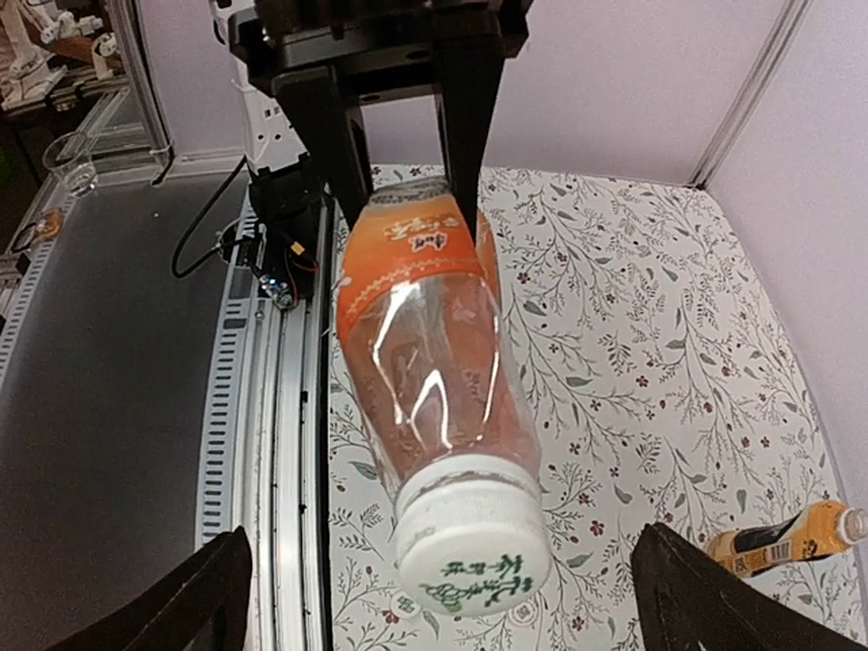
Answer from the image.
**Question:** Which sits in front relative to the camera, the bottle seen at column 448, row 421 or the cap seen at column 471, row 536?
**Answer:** The cap.

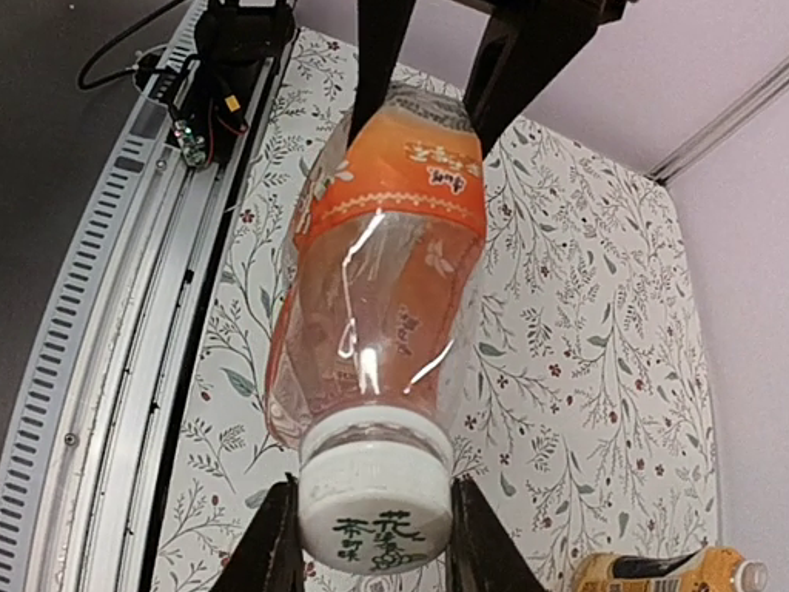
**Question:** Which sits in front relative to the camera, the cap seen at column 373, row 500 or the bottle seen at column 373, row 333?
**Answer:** The cap.

